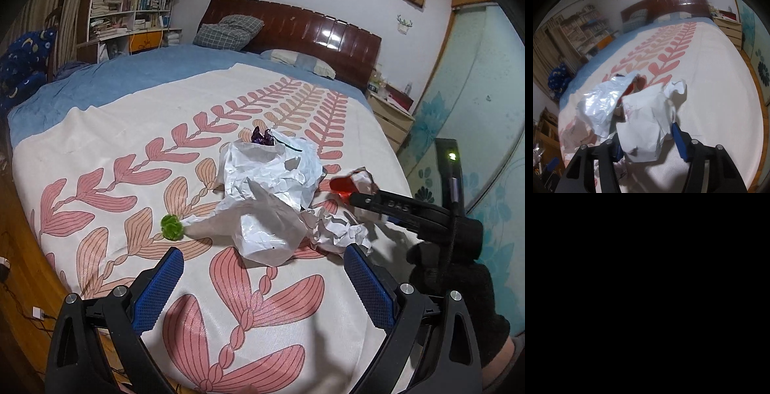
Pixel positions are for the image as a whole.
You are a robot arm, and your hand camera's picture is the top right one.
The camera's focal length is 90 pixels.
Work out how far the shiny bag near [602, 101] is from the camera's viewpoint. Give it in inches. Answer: 5.9 inches.
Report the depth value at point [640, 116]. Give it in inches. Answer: Roughly 3.5 inches.
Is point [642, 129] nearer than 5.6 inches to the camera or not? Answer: yes
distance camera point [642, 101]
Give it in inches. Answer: About 3.8 inches from the camera.
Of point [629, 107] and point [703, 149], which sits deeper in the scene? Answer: Point [629, 107], by depth.
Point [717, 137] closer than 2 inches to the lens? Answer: no
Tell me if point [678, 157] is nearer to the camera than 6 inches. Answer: yes
